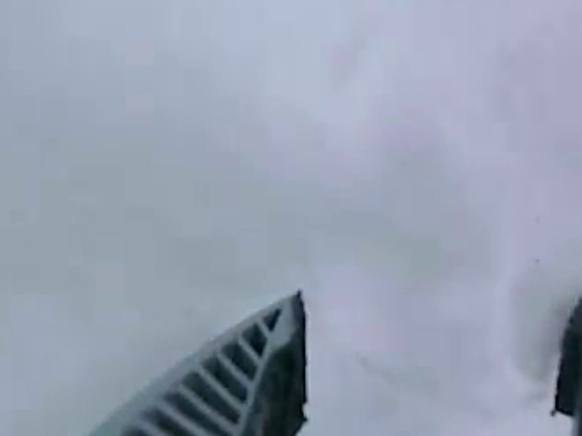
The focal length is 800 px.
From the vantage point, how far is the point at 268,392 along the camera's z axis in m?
0.109

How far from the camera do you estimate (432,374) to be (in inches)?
5.69

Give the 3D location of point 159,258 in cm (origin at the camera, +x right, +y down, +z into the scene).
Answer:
(-2.3, 0.7, 14.7)

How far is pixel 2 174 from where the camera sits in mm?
148

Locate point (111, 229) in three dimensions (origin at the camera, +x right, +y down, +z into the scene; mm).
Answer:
(-32, 2, 147)

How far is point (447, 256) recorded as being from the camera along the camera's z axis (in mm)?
141

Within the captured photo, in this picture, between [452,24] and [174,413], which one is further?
[452,24]

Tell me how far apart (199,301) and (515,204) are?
0.193 ft

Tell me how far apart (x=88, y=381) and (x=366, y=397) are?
0.167 feet

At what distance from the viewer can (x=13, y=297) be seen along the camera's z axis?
15.1cm

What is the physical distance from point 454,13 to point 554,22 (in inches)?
0.67

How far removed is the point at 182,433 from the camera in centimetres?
10.1

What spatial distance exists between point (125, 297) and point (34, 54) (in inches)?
1.80

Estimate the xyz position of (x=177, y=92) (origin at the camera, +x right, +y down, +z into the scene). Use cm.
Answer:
(-2.0, -2.2, 14.2)

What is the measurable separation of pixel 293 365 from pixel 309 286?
1.09 inches

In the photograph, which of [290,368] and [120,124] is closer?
[290,368]

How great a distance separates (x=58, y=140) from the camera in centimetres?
14.6

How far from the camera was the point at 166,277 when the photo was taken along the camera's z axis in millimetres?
147

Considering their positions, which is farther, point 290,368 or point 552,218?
point 552,218

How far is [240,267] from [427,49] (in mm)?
51

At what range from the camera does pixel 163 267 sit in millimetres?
147
